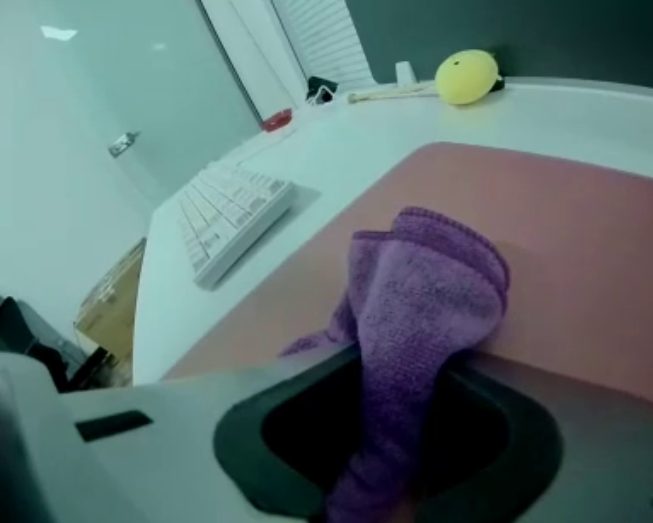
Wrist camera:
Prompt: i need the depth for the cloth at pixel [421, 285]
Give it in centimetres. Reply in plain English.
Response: Estimated at 9.2 cm.

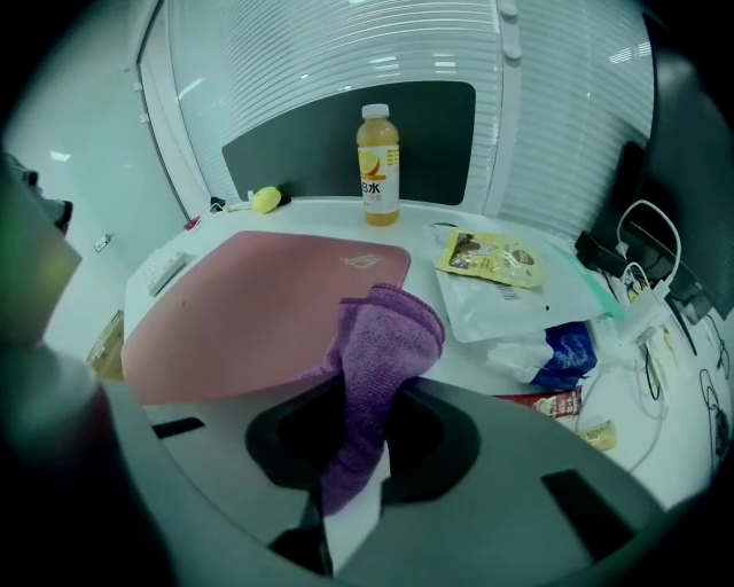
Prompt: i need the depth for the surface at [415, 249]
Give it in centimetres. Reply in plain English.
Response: Estimated at 24.6 cm.

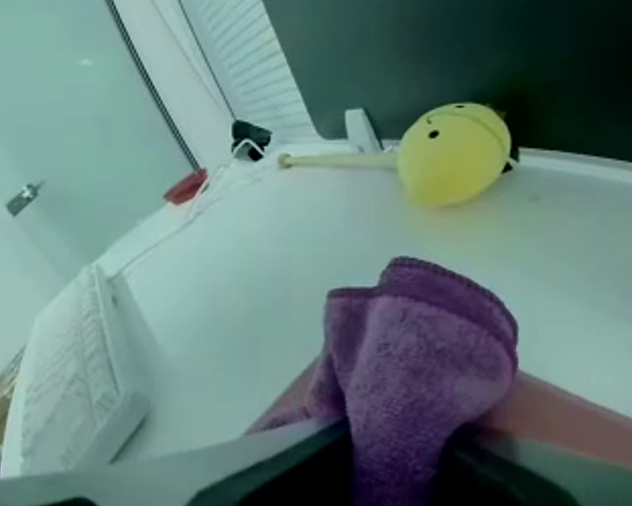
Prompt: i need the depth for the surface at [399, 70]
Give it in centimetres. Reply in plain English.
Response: Estimated at 26.8 cm.

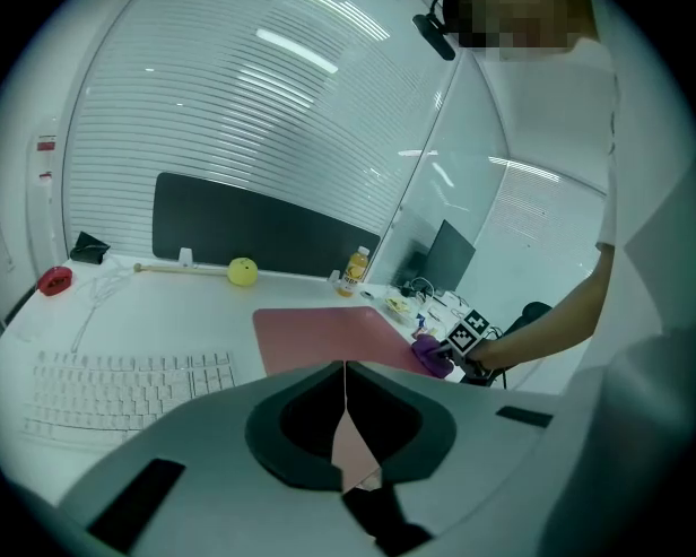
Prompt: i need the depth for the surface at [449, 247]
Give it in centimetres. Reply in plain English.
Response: Estimated at 88.5 cm.

